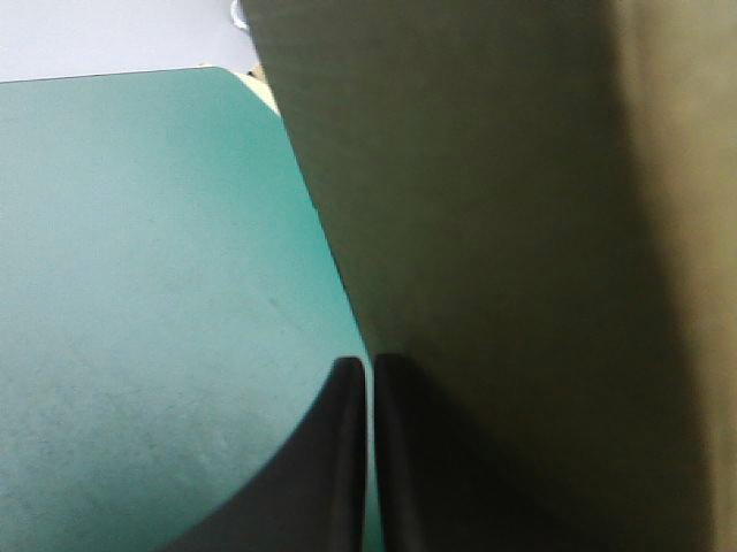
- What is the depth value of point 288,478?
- Looks like 2.9 in.
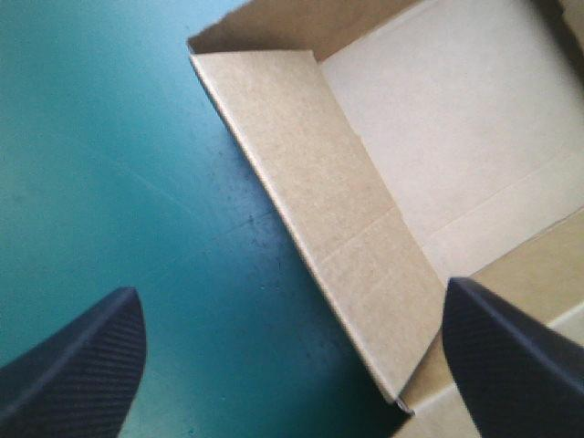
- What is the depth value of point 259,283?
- Looks like 12.0 in.
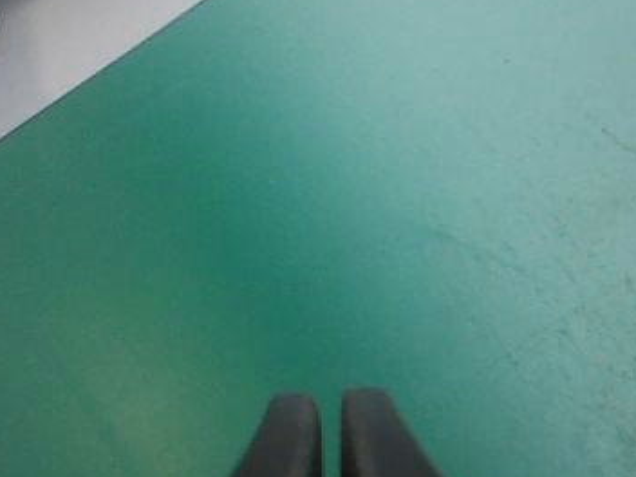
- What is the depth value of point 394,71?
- Looks like 20.9 in.
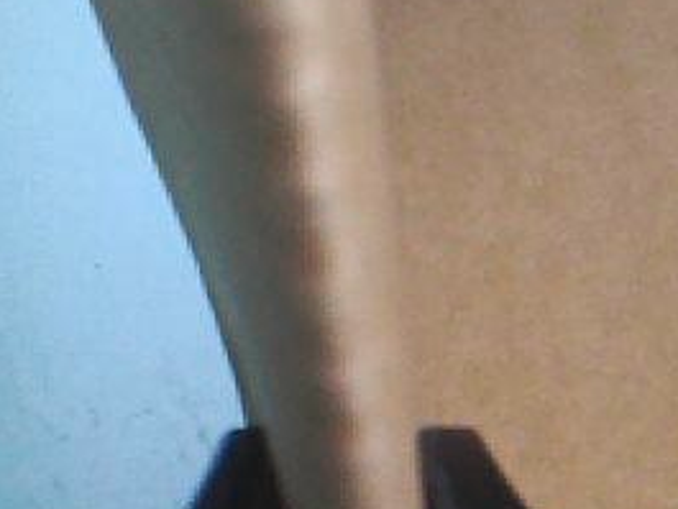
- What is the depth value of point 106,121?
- Looks like 19.0 in.
